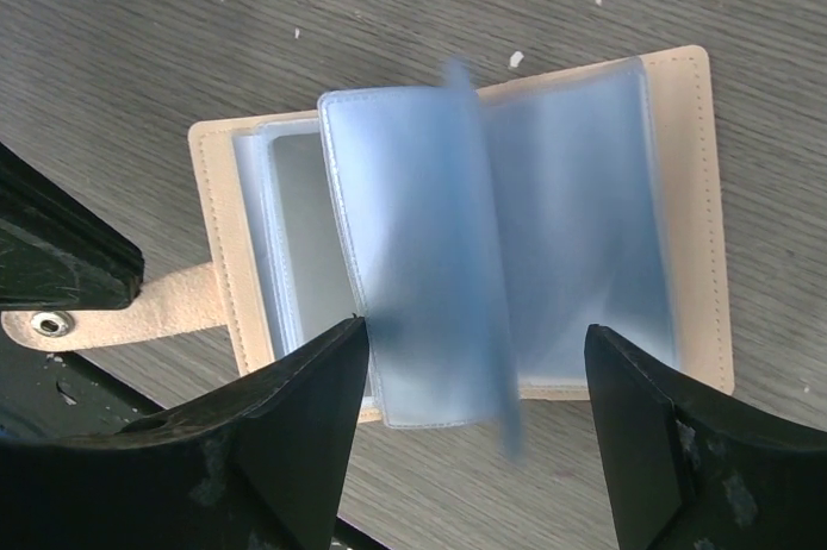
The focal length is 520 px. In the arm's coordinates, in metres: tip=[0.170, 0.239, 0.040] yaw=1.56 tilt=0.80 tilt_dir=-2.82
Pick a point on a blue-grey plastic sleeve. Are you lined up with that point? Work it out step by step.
Blue-grey plastic sleeve: pixel (427, 266)
Where the gripper would land if lowered straight down: (475, 333)
Offset right in the image ≈ -0.013 m
Offset up in the image ≈ 0.020 m
Image right, in the arm's axes = (cos(yaw), sin(yaw)) = (cos(1.56), sin(1.56)) = (0.011, 1.000)
Image up, in the arm's axes = (-sin(yaw), cos(yaw)) = (-1.000, 0.011)
Move = offset right × image right + offset up × image up = -0.013 × (0.011, 1.000) + 0.020 × (-1.000, 0.011) = (-0.020, -0.013) m
Goal = tip + move = (0.170, 0.239) + (-0.020, -0.013) = (0.150, 0.226) m
Length of the move = √((-0.020)² + (-0.013)²) = 0.024 m
Lined up (within 0.02 m)? 0.024 ≥ 0.02, so no
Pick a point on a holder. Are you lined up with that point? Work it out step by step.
Holder: pixel (689, 205)
Where the gripper would land if lowered straight down: (475, 333)
Offset right in the image ≈ 0.058 m
Offset up in the image ≈ 0.039 m
Image right, in the arm's axes = (cos(yaw), sin(yaw)) = (cos(1.56), sin(1.56)) = (0.011, 1.000)
Image up, in the arm's axes = (-sin(yaw), cos(yaw)) = (-1.000, 0.011)
Move = offset right × image right + offset up × image up = 0.058 × (0.011, 1.000) + 0.039 × (-1.000, 0.011) = (-0.038, 0.058) m
Goal = tip + move = (0.170, 0.239) + (-0.038, 0.058) = (0.132, 0.297) m
Length of the move = √((-0.038)² + 0.058²) = 0.069 m
Lined up (within 0.02 m)? 0.069 ≥ 0.02, so no
